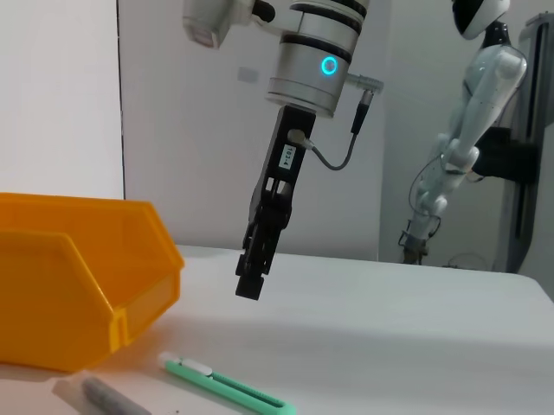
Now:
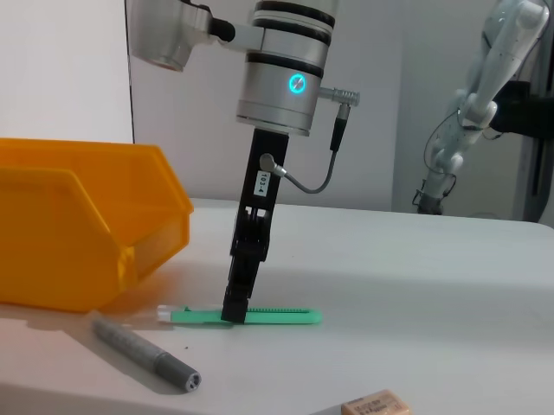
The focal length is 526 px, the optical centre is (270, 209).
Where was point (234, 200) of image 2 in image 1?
[223, 247]
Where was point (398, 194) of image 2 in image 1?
[384, 235]
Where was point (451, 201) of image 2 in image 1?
[436, 241]
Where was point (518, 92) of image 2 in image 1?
[499, 138]
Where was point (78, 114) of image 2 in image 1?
[71, 165]
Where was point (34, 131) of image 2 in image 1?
[27, 184]
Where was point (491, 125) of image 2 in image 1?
[473, 169]
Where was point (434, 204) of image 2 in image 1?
[420, 245]
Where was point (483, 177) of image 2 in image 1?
[467, 219]
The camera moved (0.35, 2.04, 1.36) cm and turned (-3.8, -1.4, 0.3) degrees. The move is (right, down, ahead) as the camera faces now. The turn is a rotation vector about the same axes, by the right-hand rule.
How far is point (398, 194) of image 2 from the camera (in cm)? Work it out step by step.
Same point in image 1: (384, 235)
Lens distortion: small
With the camera's turn undone = (384, 235) rotated by (3.8, 1.4, -0.3) degrees = (397, 200)
Shift in y = 200 - 194 = 6 px, too small to triangulate
Depth: about 228.9 cm
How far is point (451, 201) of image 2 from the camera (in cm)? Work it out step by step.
Same point in image 1: (436, 241)
Lens distortion: small
With the camera's turn undone = (436, 241) rotated by (3.8, 1.4, -0.3) degrees = (450, 205)
Shift in y = 205 - 201 = 4 px, too small to triangulate
Depth: about 217.9 cm
